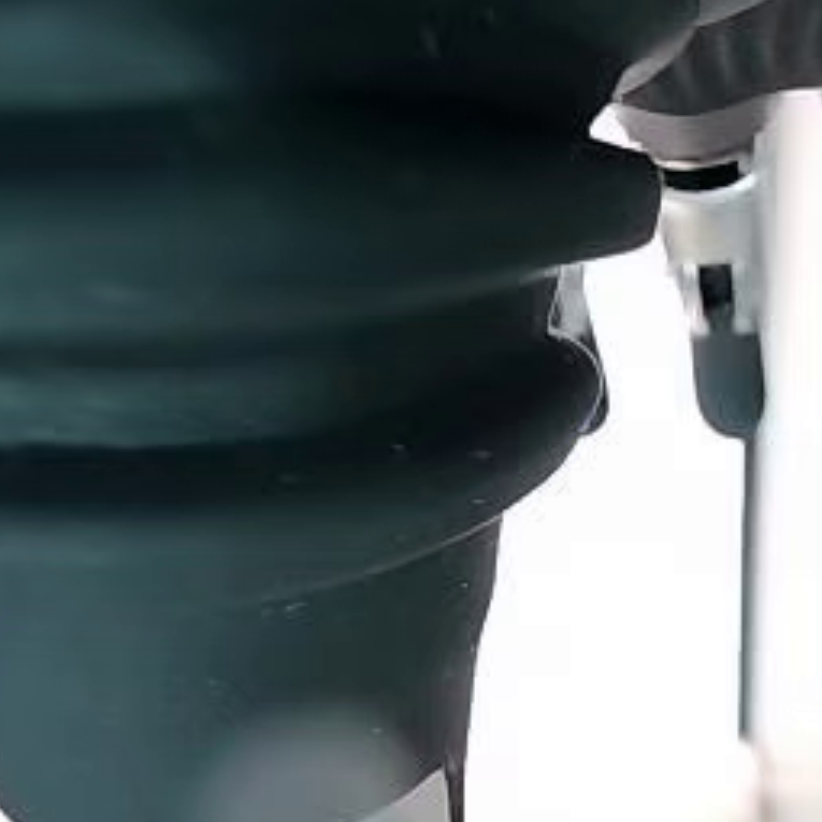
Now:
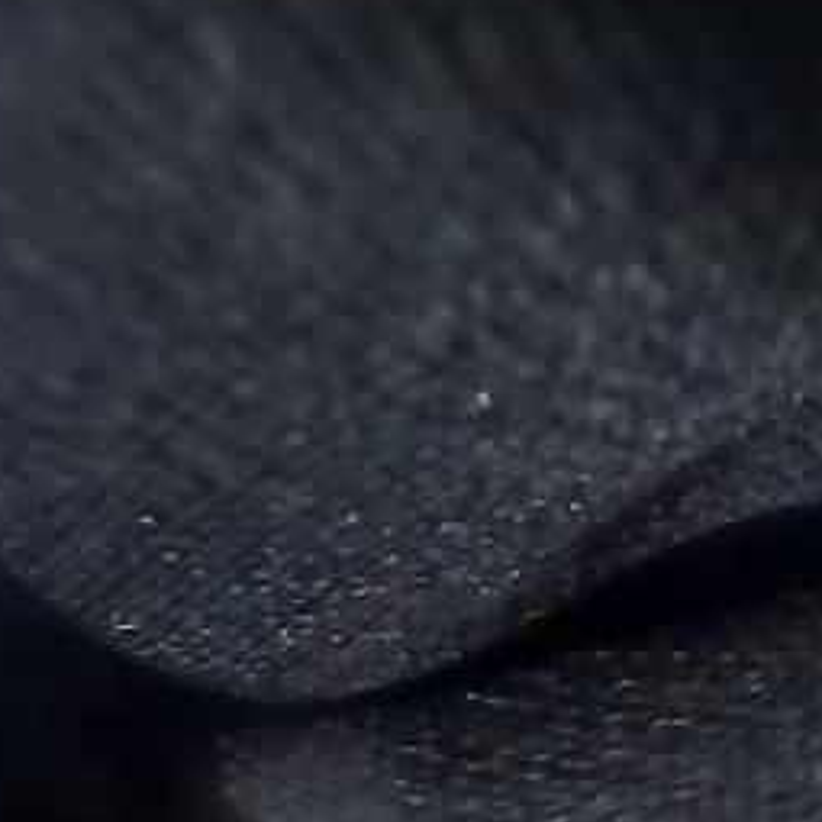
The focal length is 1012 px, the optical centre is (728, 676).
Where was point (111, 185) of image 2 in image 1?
out of view
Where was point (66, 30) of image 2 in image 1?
out of view
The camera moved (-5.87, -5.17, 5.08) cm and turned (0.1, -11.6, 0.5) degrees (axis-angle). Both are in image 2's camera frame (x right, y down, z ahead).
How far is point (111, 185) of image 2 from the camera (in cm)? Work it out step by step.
Same point in image 1: out of view, so can't triangulate
Estimated depth ~ 7.7 cm
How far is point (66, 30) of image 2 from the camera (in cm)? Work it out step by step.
Same point in image 1: out of view, so can't triangulate
Estimated depth ~ 7.1 cm
